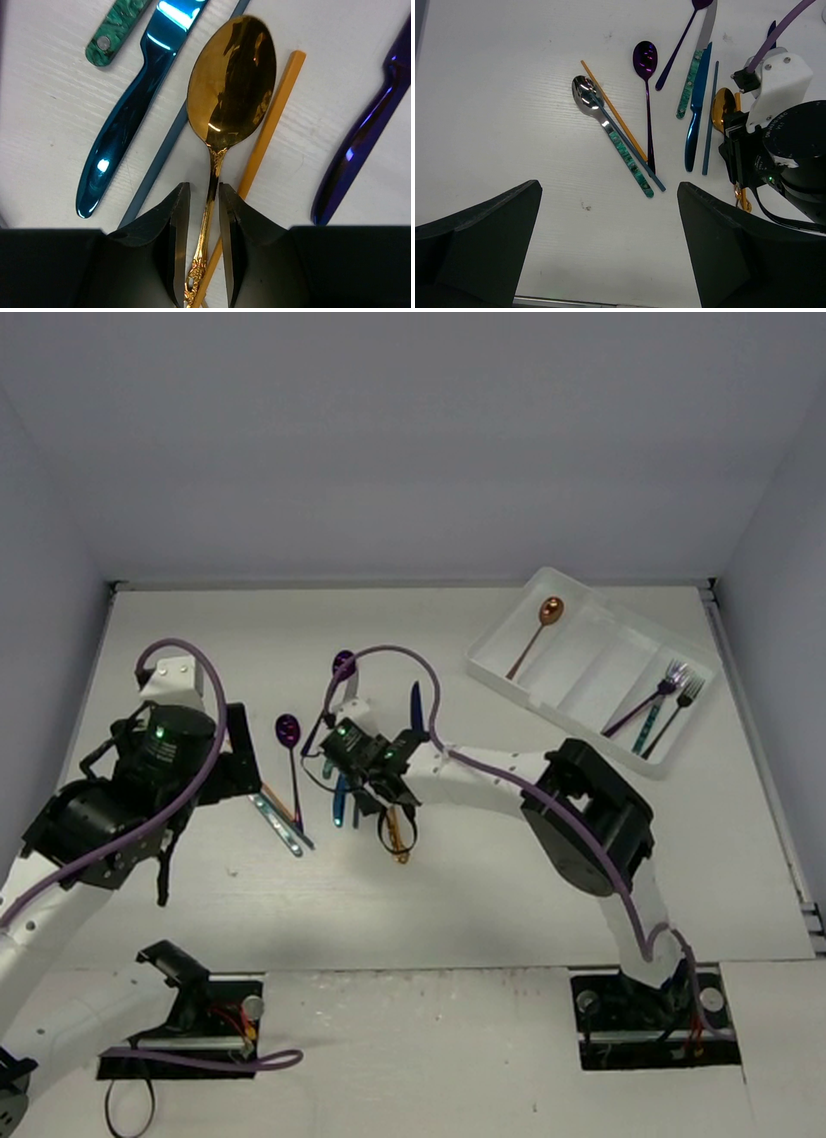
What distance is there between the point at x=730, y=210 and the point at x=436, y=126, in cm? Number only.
42.5
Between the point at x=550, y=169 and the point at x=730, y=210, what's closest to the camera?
point at x=730, y=210
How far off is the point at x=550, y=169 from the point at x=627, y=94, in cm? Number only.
16.6
